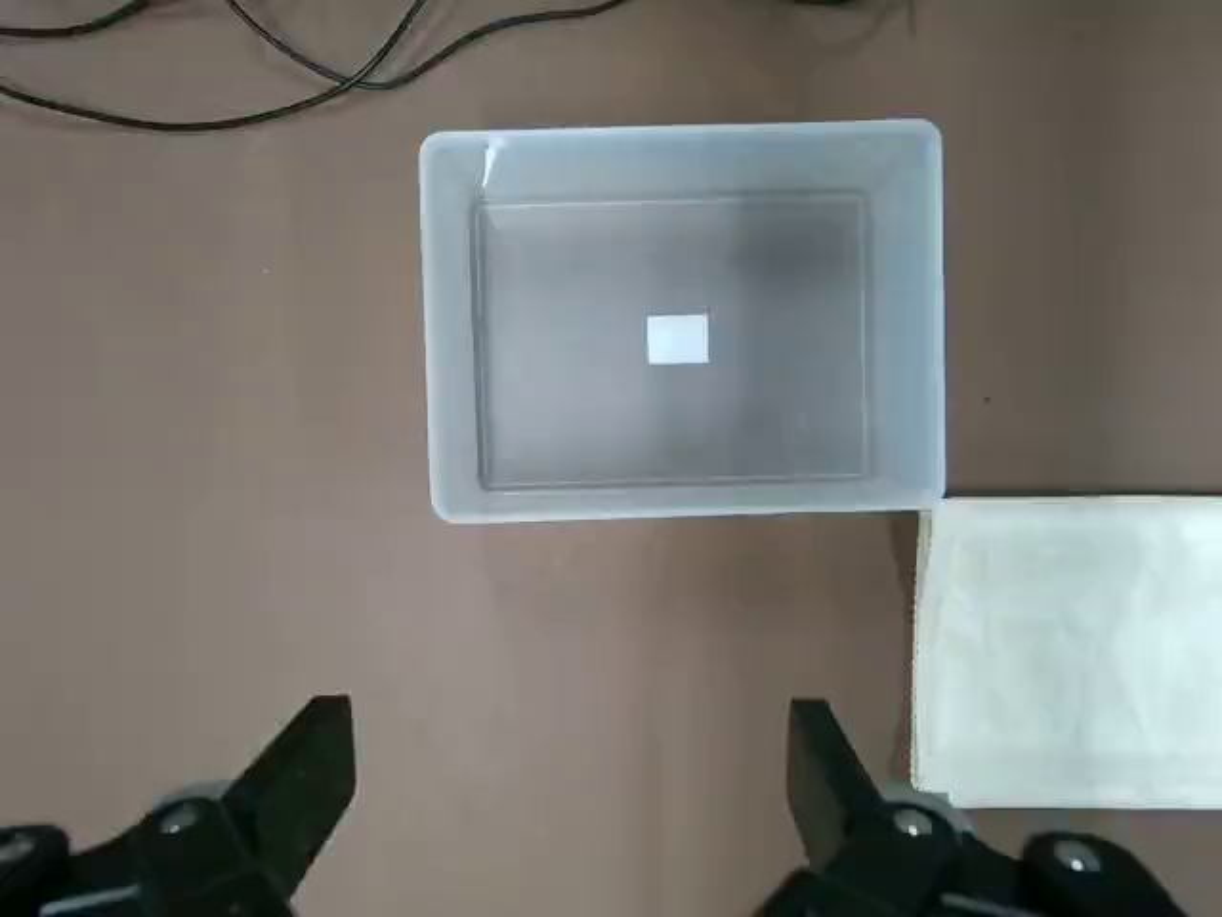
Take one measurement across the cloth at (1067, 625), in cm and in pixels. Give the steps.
Real span ≈ 23.8 cm
Edges: (1067, 499), (1067, 807)
Span in pixels = 807 - 499 = 308 px
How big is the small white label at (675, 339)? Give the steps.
Real span ≈ 4.5 cm
Edges: (648, 339), (707, 339)
Span in pixels = 707 - 648 = 59 px
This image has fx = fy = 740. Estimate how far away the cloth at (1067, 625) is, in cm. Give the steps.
Distance from the camera = focal length × real span / span in pixels = 740 × 23.8 / 308 = 57.2 cm
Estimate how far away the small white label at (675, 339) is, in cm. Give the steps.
Distance from the camera = focal length × real span / span in pixels = 740 × 4.5 / 59 = 56.4 cm
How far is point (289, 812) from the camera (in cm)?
11.4
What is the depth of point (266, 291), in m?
0.558
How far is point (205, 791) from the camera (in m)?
0.109
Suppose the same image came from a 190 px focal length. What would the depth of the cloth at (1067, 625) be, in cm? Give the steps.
Distance from the camera = focal length × real span / span in pixels = 190 × 23.8 / 308 = 14.7 cm
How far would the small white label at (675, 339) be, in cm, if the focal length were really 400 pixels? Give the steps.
Distance from the camera = focal length × real span / span in pixels = 400 × 4.5 / 59 = 30.5 cm
